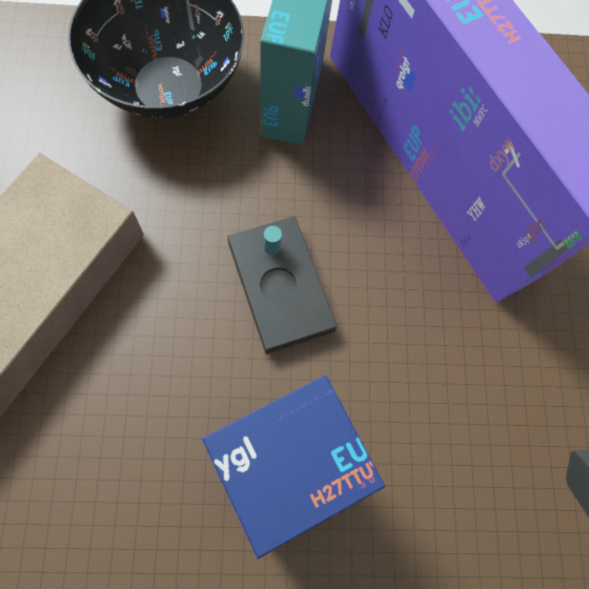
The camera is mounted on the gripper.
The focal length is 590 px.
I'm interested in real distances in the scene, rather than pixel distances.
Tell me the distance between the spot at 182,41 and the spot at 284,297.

8.4 inches

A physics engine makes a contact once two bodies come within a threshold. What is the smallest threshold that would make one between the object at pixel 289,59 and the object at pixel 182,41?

0.7 inches

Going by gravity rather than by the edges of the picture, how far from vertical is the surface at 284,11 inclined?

90 degrees

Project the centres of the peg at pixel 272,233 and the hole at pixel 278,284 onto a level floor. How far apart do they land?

1.1 inches

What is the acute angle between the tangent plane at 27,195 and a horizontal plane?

0 degrees

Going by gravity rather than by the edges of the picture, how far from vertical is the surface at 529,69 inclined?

90 degrees

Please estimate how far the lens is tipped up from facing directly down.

18 degrees

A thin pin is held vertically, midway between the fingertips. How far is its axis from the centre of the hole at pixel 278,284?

4.7 inches

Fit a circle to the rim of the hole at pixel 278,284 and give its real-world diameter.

1.0 inches

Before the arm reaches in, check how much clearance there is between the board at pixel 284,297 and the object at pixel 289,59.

2.5 inches

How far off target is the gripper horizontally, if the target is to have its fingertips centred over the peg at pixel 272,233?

5.7 inches

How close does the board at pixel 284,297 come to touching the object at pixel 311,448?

1.6 inches

